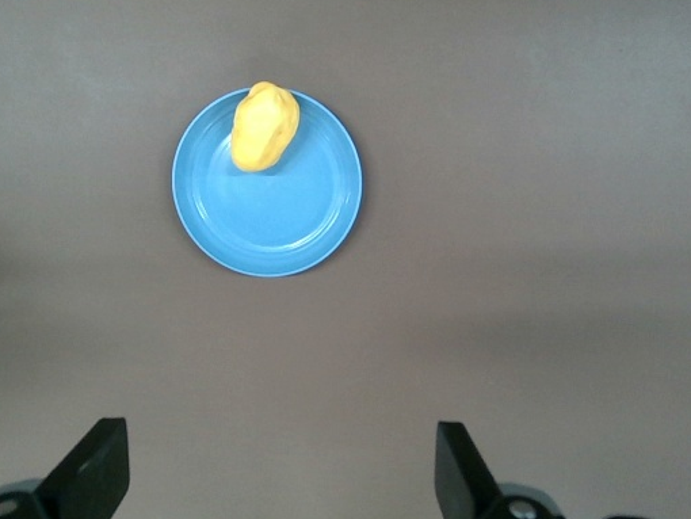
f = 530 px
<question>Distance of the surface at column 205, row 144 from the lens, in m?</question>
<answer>The depth is 0.547 m.</answer>
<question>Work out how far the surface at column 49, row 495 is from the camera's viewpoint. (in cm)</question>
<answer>I'd say 11.2 cm.</answer>
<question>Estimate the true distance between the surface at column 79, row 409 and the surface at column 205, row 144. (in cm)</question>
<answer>It comes to 35.7 cm.</answer>
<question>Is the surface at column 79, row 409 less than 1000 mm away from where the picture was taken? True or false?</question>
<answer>true</answer>
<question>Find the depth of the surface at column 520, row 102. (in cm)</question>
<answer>Depth: 55.6 cm.</answer>
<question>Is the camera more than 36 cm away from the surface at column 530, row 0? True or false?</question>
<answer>true</answer>
